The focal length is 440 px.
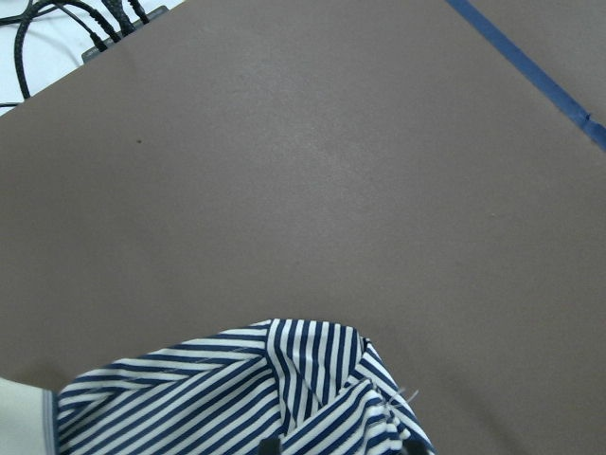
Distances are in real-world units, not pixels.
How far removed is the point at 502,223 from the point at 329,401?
0.14 metres

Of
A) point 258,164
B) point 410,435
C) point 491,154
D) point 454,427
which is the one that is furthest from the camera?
point 258,164

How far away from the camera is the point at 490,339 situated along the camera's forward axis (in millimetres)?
229

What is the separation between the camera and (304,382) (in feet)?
0.70

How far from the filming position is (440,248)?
247 millimetres

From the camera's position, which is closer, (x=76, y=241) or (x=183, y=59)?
(x=76, y=241)

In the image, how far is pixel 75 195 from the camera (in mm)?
296

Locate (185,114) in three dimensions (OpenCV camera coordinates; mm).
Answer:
(-82, -77, 302)

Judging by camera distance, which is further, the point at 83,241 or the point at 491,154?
the point at 83,241

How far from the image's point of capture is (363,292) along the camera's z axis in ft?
0.81

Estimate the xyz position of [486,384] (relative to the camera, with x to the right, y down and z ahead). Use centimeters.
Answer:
(9.3, 8.1, 22.3)

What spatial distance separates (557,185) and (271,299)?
174 mm

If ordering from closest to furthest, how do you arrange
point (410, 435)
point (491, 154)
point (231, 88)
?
point (410, 435) → point (491, 154) → point (231, 88)

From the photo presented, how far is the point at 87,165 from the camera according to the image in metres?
0.30

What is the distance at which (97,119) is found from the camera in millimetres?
313

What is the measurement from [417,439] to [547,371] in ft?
0.29

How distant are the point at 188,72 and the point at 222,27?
0.140ft

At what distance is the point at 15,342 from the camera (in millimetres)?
270

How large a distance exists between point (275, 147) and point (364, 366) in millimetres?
148

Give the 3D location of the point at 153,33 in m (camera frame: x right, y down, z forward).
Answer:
(-0.113, -0.144, 0.328)

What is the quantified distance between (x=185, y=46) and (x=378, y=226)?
195 millimetres

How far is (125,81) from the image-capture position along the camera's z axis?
31.9 centimetres

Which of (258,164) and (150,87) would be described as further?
(150,87)
